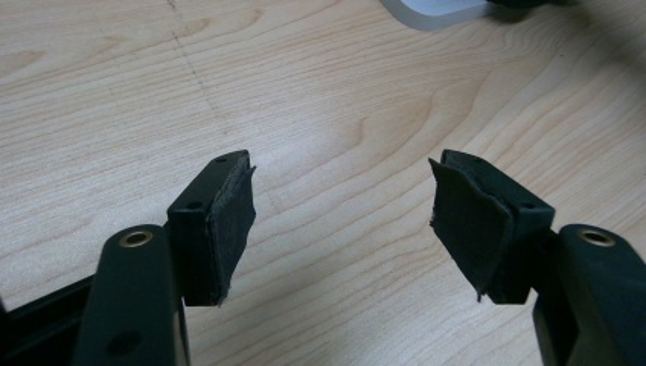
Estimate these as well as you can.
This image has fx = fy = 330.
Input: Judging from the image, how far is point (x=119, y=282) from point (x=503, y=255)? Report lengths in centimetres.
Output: 8.0 centimetres
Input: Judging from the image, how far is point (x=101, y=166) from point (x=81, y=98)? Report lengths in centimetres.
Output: 3.9 centimetres
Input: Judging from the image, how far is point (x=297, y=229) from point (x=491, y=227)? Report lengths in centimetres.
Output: 8.3 centimetres
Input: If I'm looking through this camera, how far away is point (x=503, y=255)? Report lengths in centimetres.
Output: 7.5 centimetres
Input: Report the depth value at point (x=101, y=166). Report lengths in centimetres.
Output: 13.8 centimetres
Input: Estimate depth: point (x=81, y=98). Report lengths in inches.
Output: 5.9 inches
